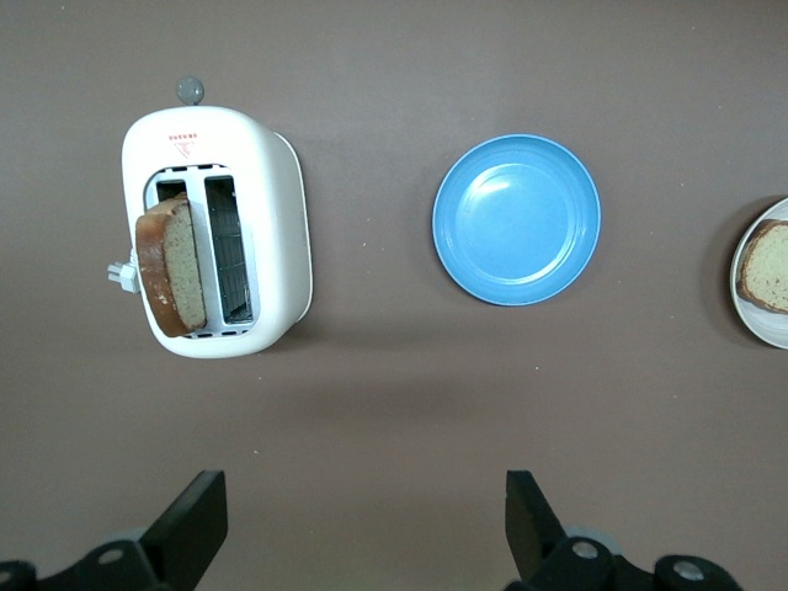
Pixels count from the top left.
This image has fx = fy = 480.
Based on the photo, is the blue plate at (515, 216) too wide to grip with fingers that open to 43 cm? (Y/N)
N.

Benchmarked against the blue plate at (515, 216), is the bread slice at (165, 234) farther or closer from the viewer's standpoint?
Closer.

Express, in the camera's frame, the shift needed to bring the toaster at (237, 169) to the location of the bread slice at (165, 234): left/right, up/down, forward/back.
Left: 3.6 cm, down: 6.3 cm, back: 5.2 cm.

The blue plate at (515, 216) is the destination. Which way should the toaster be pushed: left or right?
Right.

